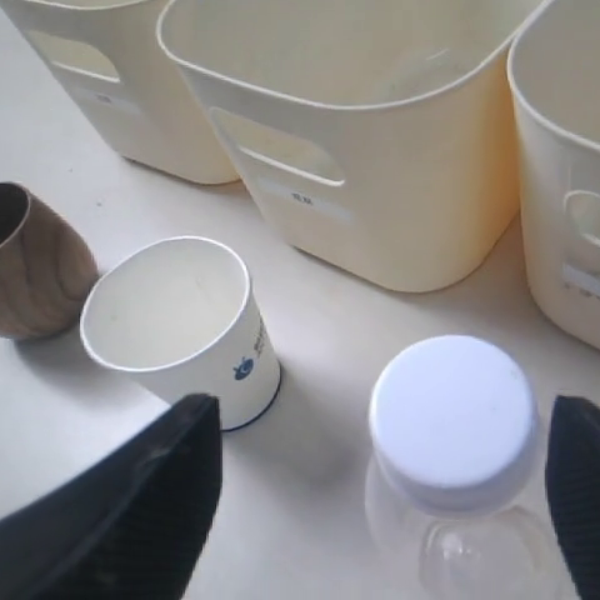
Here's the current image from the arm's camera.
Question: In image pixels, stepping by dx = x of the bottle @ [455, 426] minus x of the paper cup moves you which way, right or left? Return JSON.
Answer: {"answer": "right"}

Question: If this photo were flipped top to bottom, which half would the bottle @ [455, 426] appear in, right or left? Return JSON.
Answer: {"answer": "right"}

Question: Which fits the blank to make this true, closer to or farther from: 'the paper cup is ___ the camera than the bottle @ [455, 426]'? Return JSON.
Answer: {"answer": "farther from"}

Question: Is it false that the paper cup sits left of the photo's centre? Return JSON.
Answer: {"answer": "no"}

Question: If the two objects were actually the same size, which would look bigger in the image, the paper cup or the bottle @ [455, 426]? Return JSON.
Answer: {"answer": "the bottle"}

